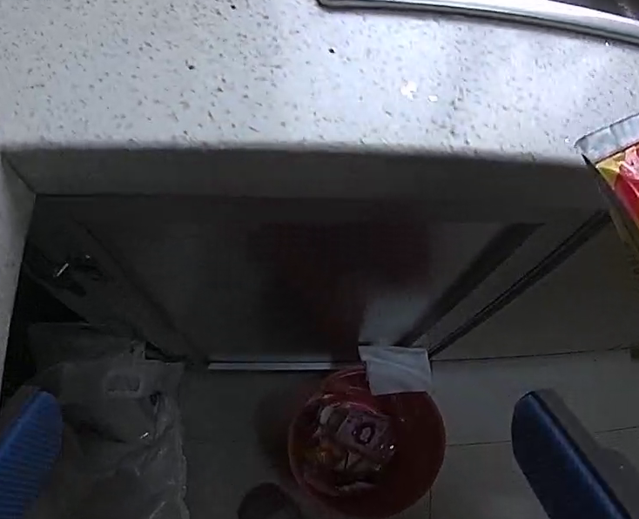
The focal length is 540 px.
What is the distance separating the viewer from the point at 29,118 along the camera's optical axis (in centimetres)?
21.5

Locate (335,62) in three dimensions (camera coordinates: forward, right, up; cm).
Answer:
(23.1, 0.8, 8.9)

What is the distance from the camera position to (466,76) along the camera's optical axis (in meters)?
0.232

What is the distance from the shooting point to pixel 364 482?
79.9 centimetres

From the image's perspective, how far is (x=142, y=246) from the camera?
35.0cm

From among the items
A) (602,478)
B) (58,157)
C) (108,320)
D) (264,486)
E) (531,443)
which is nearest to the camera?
(602,478)

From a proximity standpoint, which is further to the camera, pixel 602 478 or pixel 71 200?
pixel 71 200

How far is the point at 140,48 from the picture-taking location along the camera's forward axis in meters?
0.231

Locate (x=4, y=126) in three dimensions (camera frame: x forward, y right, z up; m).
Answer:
(0.212, -0.146, 0.061)

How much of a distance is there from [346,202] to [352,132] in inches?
1.99

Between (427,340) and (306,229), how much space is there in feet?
1.369

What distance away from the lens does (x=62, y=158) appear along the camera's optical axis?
21.6 centimetres

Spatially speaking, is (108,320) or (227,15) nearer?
(227,15)

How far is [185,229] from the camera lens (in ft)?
1.043

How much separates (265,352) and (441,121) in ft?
1.959

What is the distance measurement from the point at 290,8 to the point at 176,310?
1.182ft

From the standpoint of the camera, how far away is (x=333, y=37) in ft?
0.776
